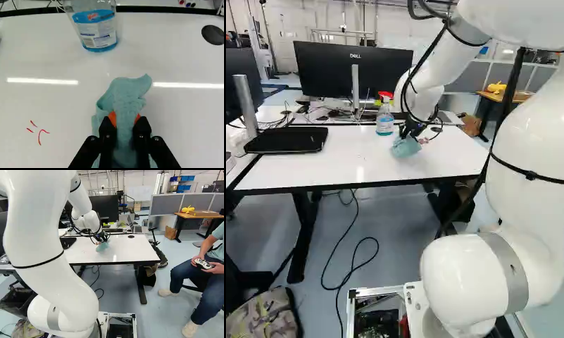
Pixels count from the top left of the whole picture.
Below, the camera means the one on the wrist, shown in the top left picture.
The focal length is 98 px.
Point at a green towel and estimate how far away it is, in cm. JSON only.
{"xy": [125, 93], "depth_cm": 13.8}
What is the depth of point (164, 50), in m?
0.32
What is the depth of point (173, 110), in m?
0.27
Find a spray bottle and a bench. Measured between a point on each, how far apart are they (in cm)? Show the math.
Spray bottle: pixel (96, 29), depth ≈ 23.5 cm
Bench: pixel (185, 130), depth ≈ 25.3 cm
Difference across the image ≈ 33.6 cm
Depth difference = 25.3 − 23.5 = 1.8 cm
Distance = √(difference across the image² + depth difference²) = √(33.6² + 1.8²) = 33.6 cm
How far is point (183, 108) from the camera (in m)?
0.27
